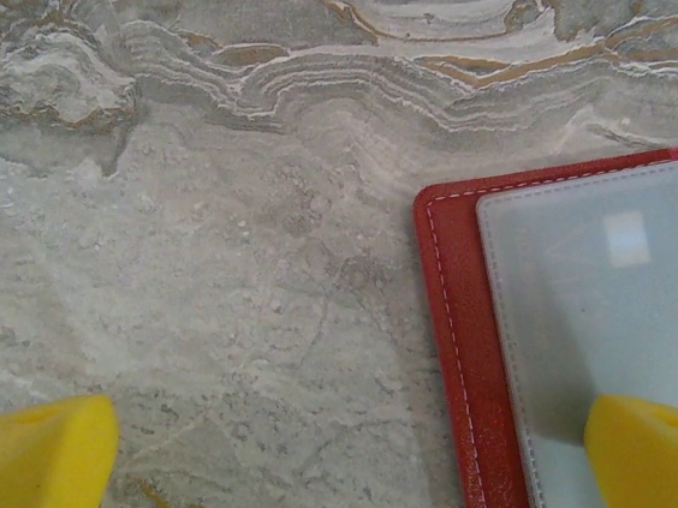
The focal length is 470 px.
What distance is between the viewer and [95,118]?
0.11 meters

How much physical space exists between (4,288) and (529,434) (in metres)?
0.12

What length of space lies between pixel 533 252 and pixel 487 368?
1.07 inches

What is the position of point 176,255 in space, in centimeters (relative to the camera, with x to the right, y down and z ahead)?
(-3.6, 0.0, 10.6)

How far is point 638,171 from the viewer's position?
0.10 m

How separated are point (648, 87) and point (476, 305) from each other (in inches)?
2.62

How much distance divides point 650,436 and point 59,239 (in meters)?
0.12

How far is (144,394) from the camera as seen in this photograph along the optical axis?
0.337ft

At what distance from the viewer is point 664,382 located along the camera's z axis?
9.8 cm

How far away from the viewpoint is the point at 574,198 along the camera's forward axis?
10.4 centimetres

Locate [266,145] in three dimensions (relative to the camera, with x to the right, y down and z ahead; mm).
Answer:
(-17, -25, 108)

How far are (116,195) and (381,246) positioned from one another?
0.06m

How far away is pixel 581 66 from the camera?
109 mm

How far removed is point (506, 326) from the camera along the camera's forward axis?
0.10 m

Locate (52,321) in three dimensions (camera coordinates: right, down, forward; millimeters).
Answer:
(-64, 15, 104)

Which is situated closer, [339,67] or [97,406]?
[97,406]

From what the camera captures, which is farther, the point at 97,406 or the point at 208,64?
the point at 208,64

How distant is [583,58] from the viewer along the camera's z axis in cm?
10.9

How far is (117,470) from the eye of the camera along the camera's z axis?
101mm

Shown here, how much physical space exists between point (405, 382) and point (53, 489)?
6.7cm
